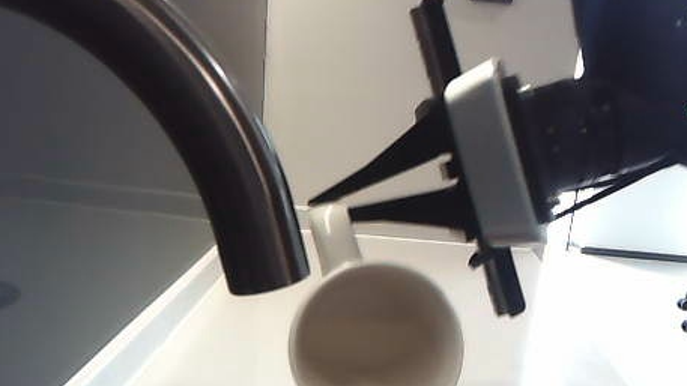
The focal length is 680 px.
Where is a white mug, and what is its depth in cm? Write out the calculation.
Pixel: (375, 335)
Edges: (298, 312), (462, 339)
Size in the image = √((462 - 298)² + (339 - 312)²) = 166 px
True size ≈ 8.6 cm
Distance = focal length · true size / size in the image = 680 · 8.6 / 166 = 35.2 cm
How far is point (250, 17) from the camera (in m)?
1.234
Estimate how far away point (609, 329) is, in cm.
317.8
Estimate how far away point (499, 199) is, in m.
0.287
